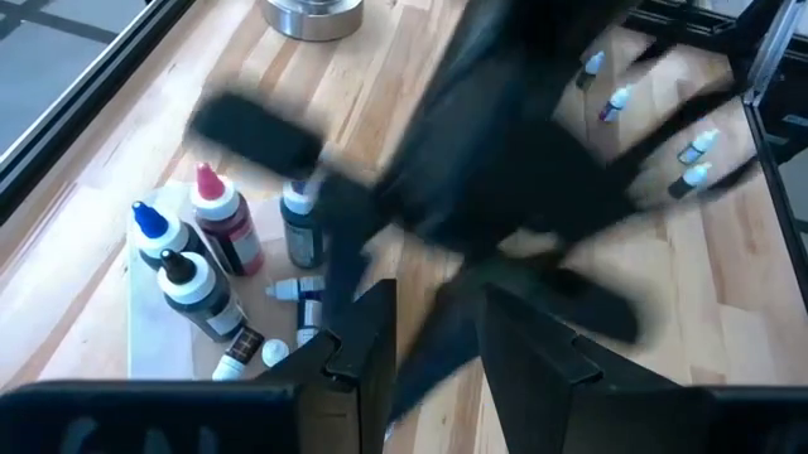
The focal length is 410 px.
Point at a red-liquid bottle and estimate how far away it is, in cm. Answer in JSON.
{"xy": [220, 203], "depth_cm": 25.5}
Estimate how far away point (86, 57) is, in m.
1.502
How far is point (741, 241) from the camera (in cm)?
44.6
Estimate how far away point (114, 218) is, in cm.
34.9
